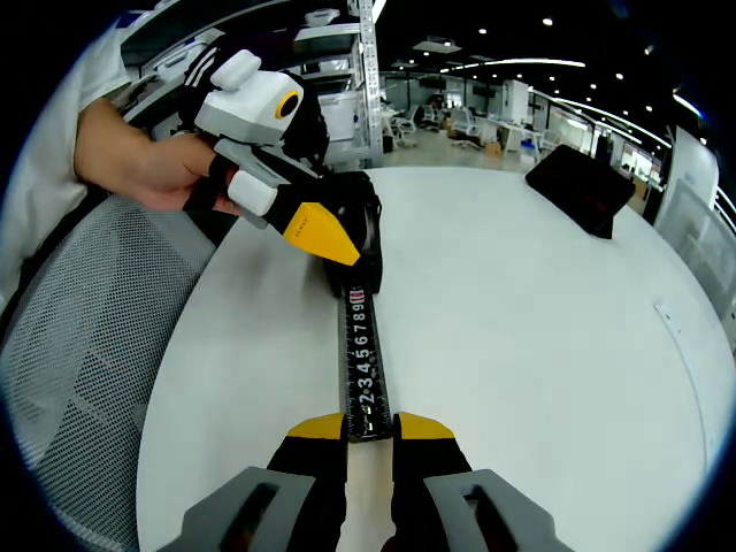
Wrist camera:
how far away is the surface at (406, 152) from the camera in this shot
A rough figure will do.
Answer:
329 centimeters
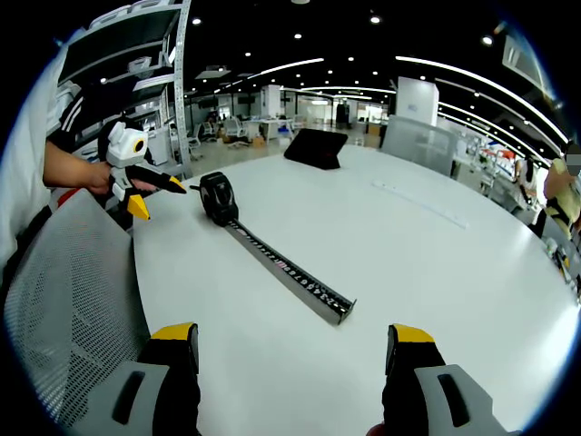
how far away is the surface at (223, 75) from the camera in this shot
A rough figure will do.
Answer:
390 centimeters
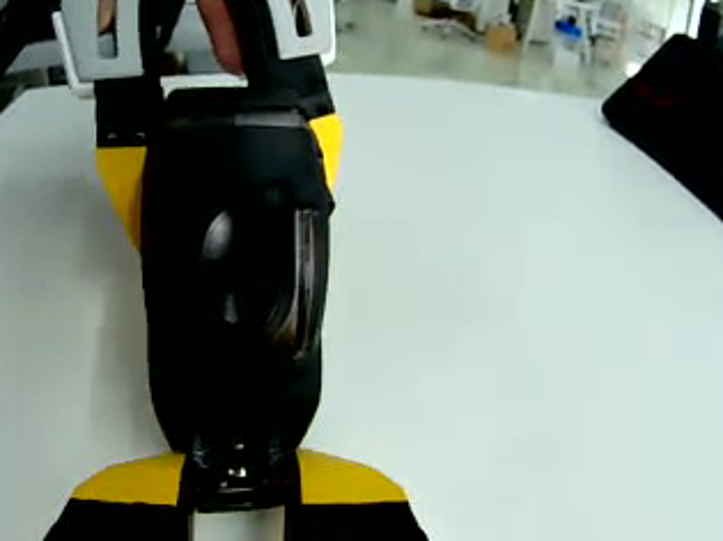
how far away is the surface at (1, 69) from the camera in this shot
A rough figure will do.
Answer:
68 centimeters
